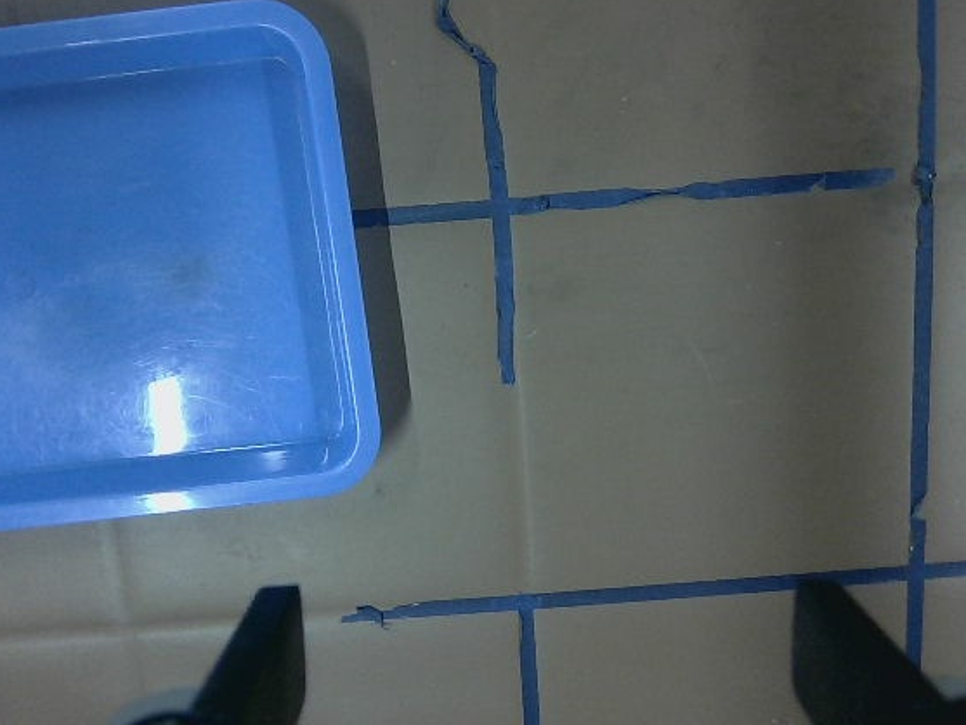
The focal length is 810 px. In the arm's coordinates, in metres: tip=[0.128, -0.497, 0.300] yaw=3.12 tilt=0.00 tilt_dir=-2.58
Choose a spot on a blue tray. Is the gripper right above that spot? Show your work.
Blue tray: pixel (134, 238)
Where the gripper would land: (504, 350)
Error right in the picture ≈ -0.208 m
Error up in the picture ≈ 0.069 m
Picture right, in the arm's axes = (cos(yaw), sin(yaw)) = (cos(3.12), sin(3.12)) = (-1.000, 0.022)
Picture up, in the arm's axes = (-sin(yaw), cos(yaw)) = (-0.022, -1.000)
Move = error right × picture right + error up × picture up = -0.208 × (-1.000, 0.022) + 0.069 × (-0.022, -1.000) = (0.206, -0.074) m
Target = tip + move = (0.128, -0.497) + (0.206, -0.074) = (0.334, -0.571) m
Length of the move = √(0.206² + (-0.074)²) = 0.219 m
Lined up (within 0.02 m)? 0.219 ≥ 0.02, so no
